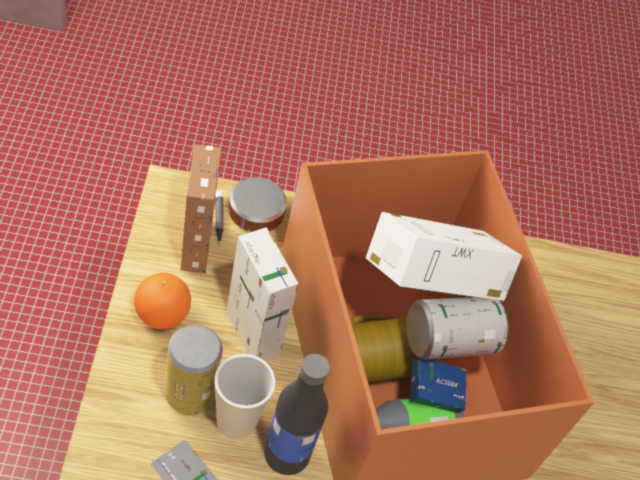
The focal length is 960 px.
camera to the can near 192,369 distance pls
1.14 m
Is it more than 2.5 m from the camera to the box near 438,385? (yes/no)
no
The cup near 243,389 — depth?
1.23 m
The point at 508,477 and the point at 120,251: which one is nearer to the camera?
the point at 508,477
What's the z-distance of the point at 370,436 from the camera?
1.05 m
